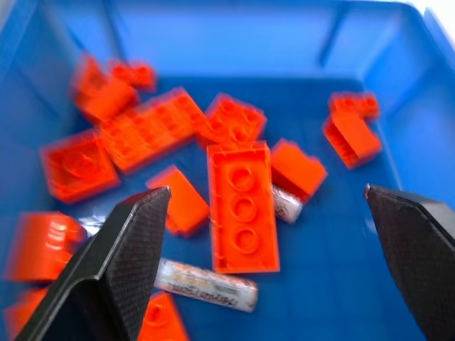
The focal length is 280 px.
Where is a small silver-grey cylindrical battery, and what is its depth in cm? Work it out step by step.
Position in the image: (231, 291)
Opposite edges: (203, 300), (211, 271)
Size in the image = √((211 - 203)² + (300 - 271)²) = 30 px
Actual size ≈ 1.4 cm
Distance = focal length · actual size / size in the image = 280 · 1.4 / 30 = 13.1 cm
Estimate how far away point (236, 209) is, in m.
0.144
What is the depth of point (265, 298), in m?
0.147
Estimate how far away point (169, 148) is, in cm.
17.5
